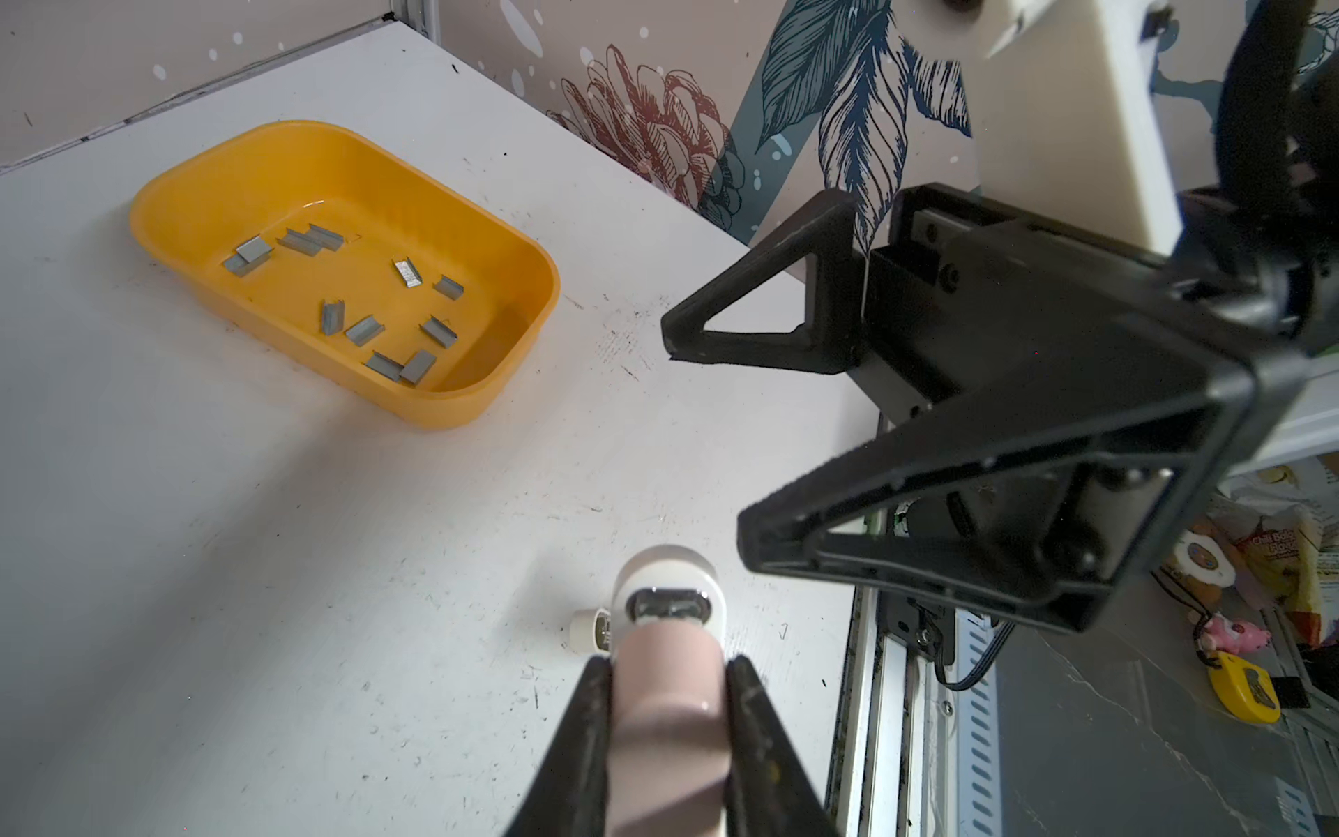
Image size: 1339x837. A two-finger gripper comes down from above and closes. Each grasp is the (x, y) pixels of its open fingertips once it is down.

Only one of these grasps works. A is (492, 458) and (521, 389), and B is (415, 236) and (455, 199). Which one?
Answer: B

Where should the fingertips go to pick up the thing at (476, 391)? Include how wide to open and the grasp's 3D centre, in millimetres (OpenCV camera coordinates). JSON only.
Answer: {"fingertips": [[229, 366], [302, 312]], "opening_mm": 53, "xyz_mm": [-259, -42, 306]}

